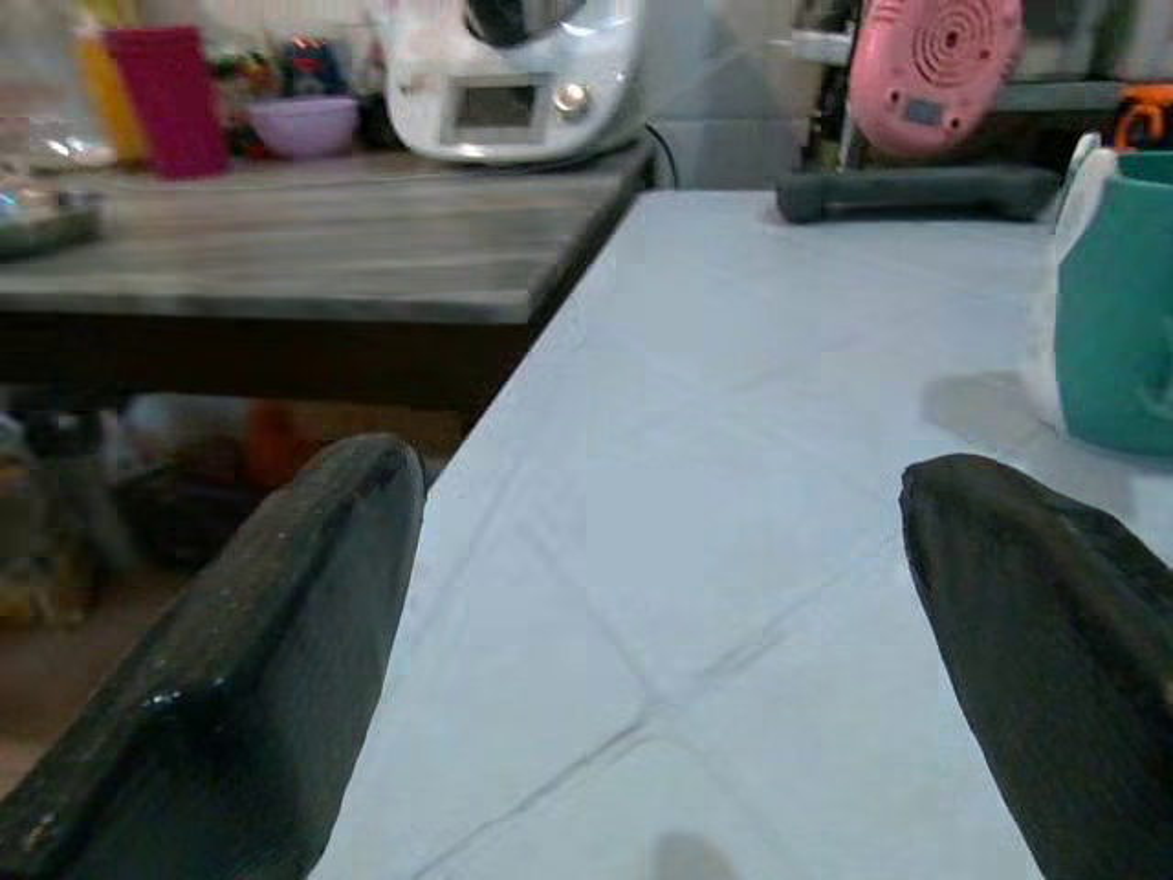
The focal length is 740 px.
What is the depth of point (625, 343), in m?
0.378
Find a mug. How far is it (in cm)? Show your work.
Position in the image: (1120, 319)
Endpoints: (1098, 145), (1098, 444)
Size in pixels = 444 - 145 = 299 px
Real size ≈ 10.2 cm
Distance = focal length · real size / size in pixels = 740 · 10.2 / 299 = 25.2 cm
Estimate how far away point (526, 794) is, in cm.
15.2
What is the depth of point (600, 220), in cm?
63.4
